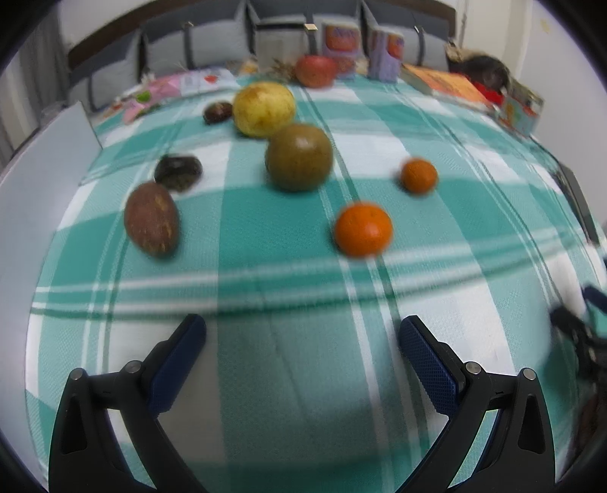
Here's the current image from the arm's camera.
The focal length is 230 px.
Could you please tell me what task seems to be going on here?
A gripper seems to be getting ready to pick up one of the items laid out in front of it.
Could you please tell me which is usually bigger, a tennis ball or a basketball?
A basketball is usually bigger than a tennis ball.
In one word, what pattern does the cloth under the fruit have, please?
Plaid
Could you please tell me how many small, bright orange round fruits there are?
There are two small, bright orange round fruits.
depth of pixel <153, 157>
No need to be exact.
Roughly 205 mm
